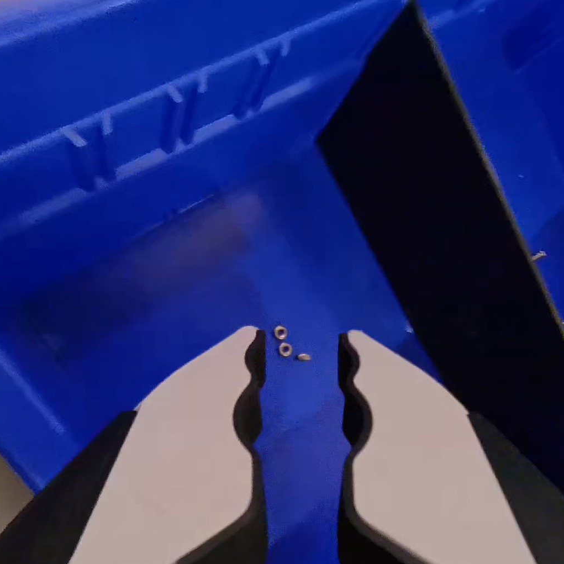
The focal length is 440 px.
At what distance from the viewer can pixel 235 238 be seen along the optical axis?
18.7 centimetres

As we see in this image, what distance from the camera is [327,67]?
0.145 meters

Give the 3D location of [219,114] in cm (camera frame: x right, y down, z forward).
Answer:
(-1.6, -4.2, 13.1)

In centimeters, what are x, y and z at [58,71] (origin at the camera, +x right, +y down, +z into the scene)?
(-3.7, -3.3, 8.4)

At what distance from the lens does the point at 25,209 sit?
113mm

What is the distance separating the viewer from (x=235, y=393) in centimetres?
9.7

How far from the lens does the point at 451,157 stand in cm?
14.3

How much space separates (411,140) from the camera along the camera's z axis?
154 mm

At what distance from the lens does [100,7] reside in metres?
0.080

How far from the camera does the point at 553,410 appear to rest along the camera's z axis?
15.3 centimetres

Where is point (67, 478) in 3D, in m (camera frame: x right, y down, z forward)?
(-0.038, 0.035, 0.075)

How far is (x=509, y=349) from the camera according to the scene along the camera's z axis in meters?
0.159
